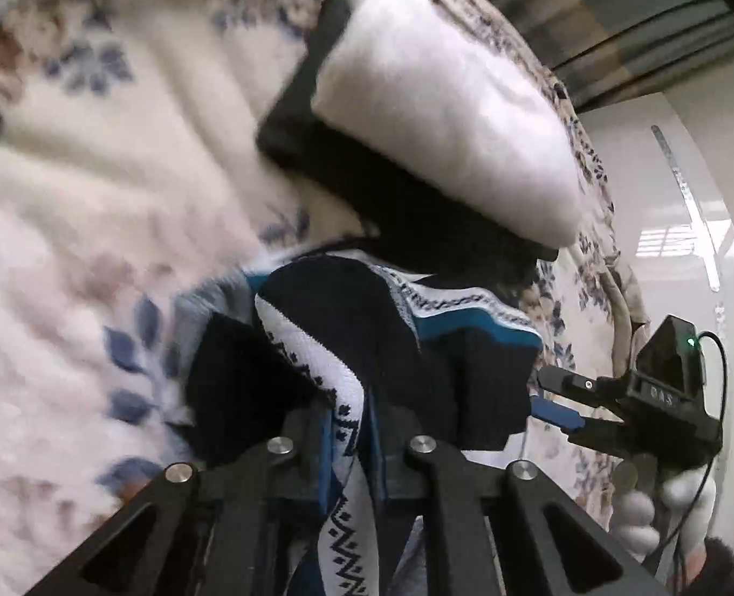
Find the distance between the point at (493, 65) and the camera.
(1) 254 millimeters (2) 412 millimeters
1
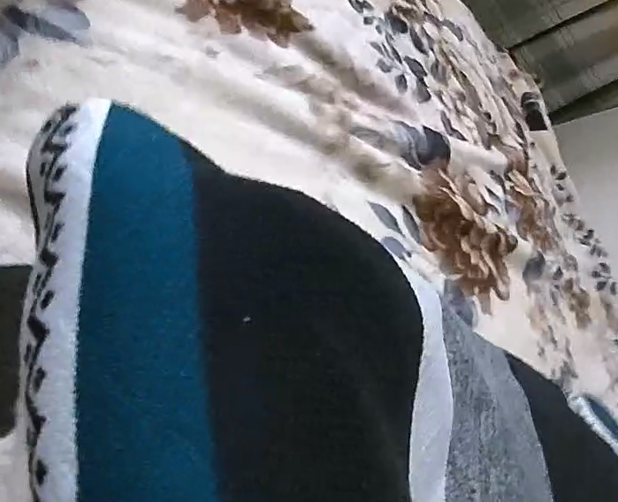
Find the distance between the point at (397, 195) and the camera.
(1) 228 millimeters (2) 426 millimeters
2
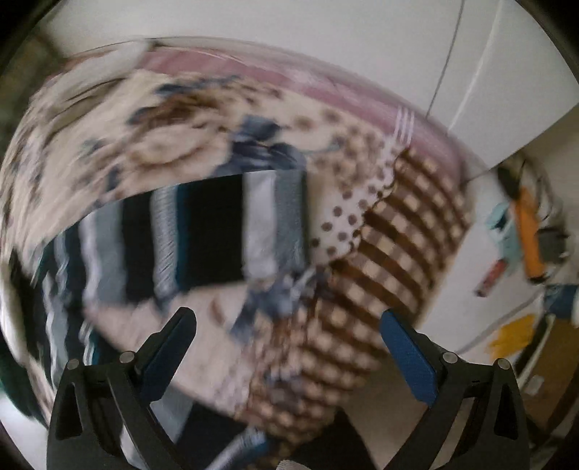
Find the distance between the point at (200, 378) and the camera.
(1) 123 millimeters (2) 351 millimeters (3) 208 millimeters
3
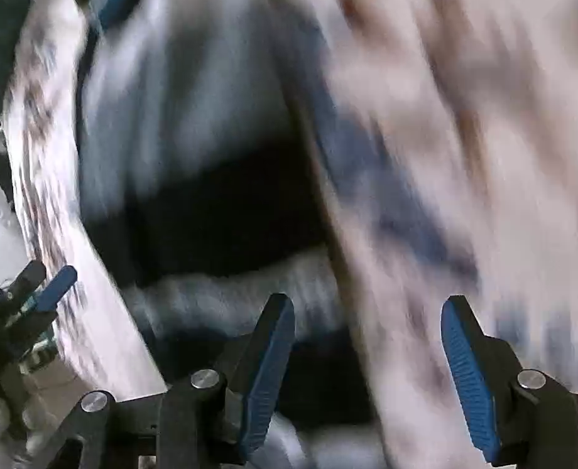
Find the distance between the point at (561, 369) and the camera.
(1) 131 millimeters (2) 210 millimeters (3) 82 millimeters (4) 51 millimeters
1
